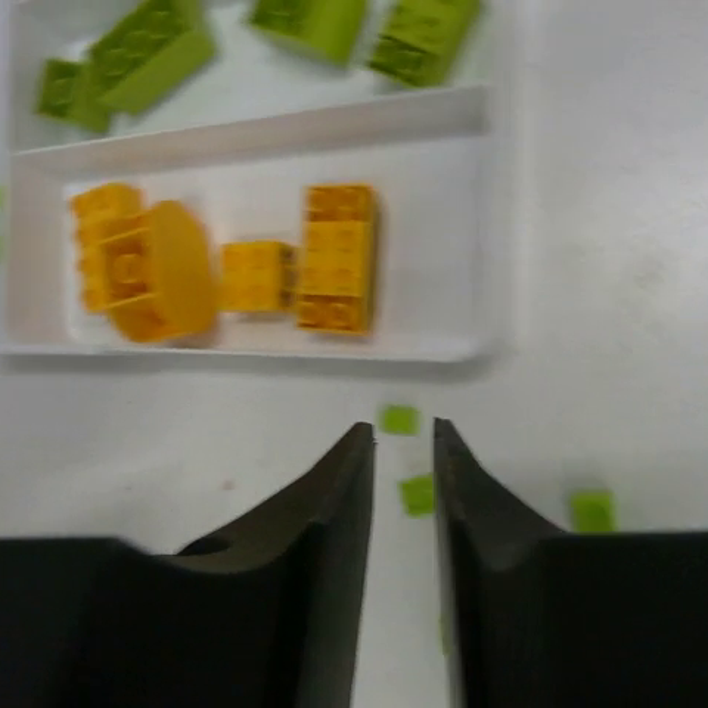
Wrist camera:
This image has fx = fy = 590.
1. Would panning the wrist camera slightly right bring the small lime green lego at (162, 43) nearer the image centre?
No.
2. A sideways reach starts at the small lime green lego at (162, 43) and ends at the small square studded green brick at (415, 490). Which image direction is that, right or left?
Right.
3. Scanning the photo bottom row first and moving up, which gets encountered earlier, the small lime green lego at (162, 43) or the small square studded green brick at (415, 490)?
The small square studded green brick.
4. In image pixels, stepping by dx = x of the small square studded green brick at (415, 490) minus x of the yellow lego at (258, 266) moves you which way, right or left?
Right.
